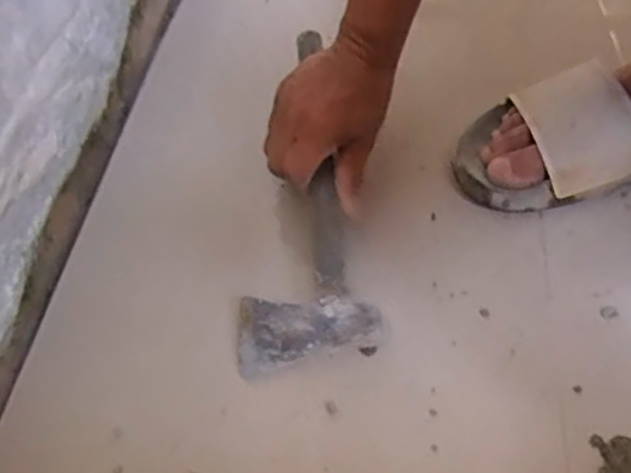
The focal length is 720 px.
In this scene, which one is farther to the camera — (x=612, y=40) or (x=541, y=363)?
(x=612, y=40)

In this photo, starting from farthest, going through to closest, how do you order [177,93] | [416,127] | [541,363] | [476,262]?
[177,93] → [416,127] → [476,262] → [541,363]

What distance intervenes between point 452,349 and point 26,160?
0.973 ft

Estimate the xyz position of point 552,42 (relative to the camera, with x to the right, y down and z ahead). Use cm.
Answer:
(22.5, -18.5, 67.3)

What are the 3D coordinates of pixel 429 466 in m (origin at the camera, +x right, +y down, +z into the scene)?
(0.067, 0.136, 0.423)

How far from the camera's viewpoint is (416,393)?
0.452 meters

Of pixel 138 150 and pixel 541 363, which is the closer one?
pixel 541 363

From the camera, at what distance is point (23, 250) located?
1.480ft

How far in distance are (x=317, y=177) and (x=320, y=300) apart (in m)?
0.096

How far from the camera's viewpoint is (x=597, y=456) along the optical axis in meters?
0.418

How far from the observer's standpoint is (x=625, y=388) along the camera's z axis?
44.4cm

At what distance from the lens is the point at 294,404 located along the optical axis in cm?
45.6

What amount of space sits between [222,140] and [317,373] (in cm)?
26.7

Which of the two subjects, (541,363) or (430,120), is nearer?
(541,363)

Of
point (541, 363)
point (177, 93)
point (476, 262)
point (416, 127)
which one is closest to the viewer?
point (541, 363)

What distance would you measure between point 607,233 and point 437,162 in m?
0.141

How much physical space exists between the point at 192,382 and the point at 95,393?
0.062 m

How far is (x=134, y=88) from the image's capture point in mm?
665

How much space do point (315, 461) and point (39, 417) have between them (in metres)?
0.176

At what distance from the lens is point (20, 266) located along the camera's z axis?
0.447 m

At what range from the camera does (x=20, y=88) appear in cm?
44.2

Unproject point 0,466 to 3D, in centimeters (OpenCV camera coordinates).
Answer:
(-18.7, 13.7, 43.3)

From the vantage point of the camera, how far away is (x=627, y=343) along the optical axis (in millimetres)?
464
